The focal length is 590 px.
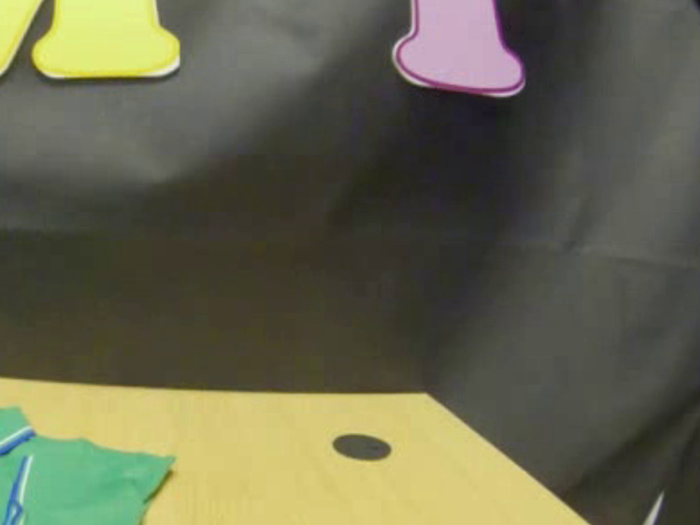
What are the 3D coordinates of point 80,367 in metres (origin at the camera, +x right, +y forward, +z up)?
(-0.279, 0.545, -0.128)

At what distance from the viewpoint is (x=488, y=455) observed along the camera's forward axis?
53.1cm

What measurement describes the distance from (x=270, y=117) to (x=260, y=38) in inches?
3.66

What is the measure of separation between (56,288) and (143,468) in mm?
239

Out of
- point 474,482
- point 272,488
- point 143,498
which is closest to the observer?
point 143,498

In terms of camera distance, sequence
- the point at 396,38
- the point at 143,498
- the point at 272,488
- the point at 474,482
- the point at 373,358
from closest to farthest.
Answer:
the point at 143,498
the point at 272,488
the point at 474,482
the point at 396,38
the point at 373,358

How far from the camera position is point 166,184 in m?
0.518

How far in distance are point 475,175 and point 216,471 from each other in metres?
0.416

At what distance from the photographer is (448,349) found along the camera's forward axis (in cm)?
66.2

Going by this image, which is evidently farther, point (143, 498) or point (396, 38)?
point (396, 38)

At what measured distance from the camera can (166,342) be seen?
0.564 m

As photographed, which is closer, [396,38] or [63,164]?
[63,164]

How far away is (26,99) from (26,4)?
12.7cm

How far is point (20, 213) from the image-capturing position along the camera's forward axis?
48.2 centimetres

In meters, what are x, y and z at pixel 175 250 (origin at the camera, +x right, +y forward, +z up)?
(-0.168, 0.536, 0.013)

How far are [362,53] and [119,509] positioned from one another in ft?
1.645

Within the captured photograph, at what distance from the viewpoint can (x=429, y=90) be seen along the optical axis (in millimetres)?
566

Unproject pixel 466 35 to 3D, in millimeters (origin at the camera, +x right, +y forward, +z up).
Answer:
(148, 553, 256)

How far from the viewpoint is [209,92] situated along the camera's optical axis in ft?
1.708

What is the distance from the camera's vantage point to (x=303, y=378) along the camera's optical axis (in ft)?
2.055

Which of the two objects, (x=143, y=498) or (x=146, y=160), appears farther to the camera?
(x=146, y=160)

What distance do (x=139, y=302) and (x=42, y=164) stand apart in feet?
0.608

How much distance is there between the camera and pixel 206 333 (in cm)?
57.4
